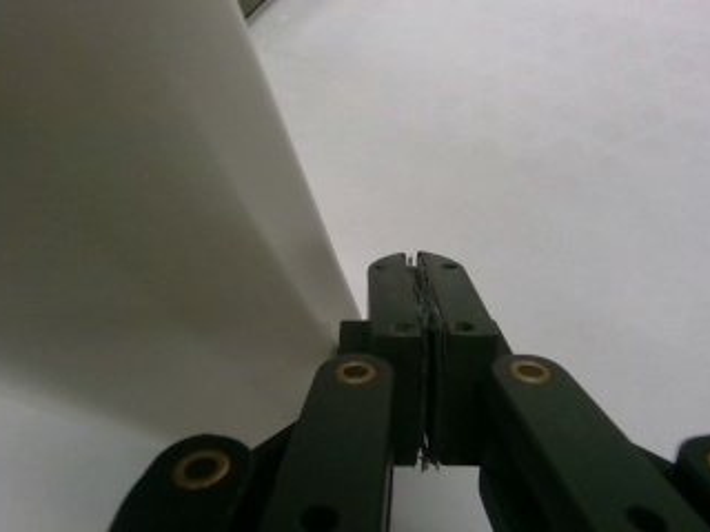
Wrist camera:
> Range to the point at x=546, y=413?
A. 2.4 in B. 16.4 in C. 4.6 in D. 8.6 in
A
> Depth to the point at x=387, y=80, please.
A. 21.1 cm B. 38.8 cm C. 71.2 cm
A
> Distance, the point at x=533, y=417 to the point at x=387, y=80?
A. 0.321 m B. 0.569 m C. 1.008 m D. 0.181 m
D
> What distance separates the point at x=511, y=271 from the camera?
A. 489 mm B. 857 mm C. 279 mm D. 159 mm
D
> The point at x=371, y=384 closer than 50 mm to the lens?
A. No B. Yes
A
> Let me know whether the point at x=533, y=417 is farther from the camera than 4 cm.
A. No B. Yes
B
